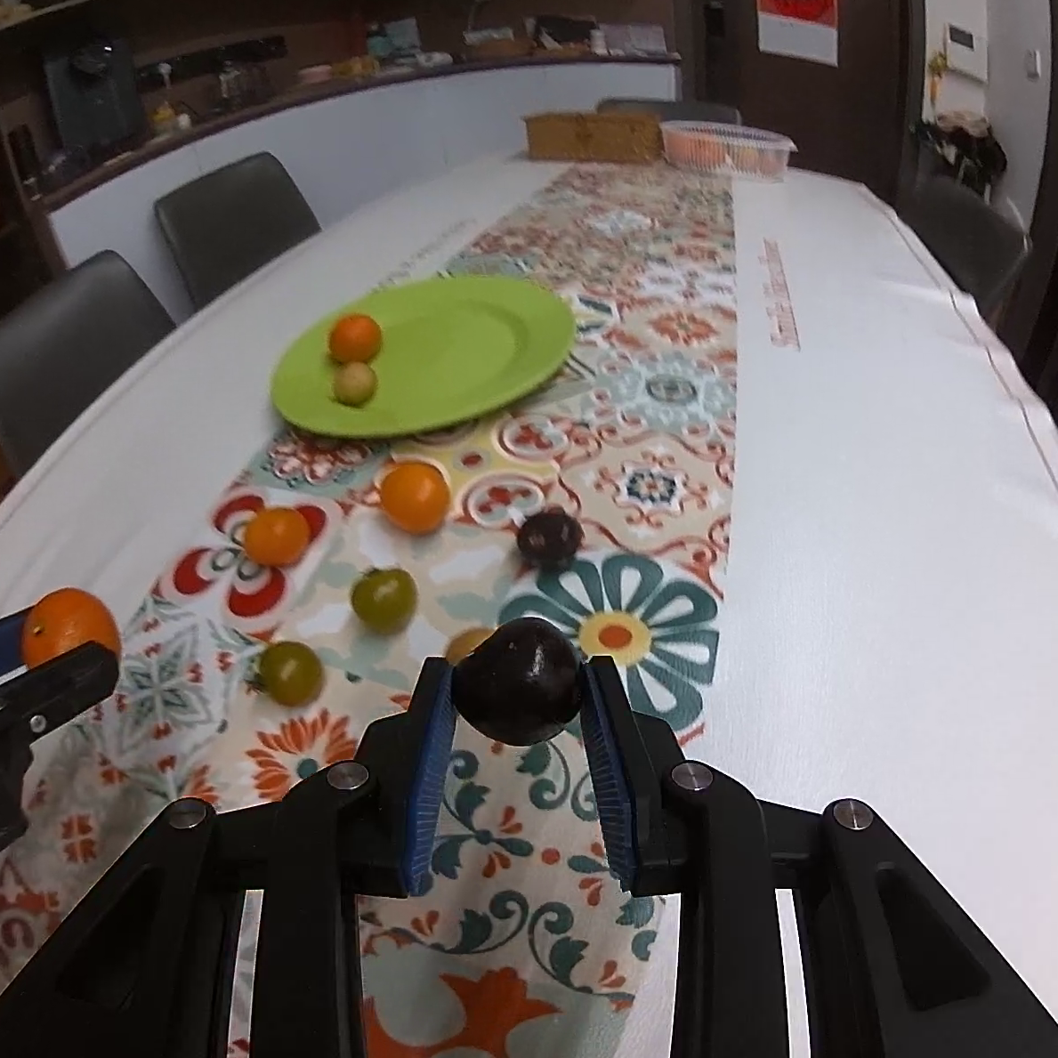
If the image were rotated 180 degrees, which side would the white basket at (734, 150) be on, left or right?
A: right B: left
B
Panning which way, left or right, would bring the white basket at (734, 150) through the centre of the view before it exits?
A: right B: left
A
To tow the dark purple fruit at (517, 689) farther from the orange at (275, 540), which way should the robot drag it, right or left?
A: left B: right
B
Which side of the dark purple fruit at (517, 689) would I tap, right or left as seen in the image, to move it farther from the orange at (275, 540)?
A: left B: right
A
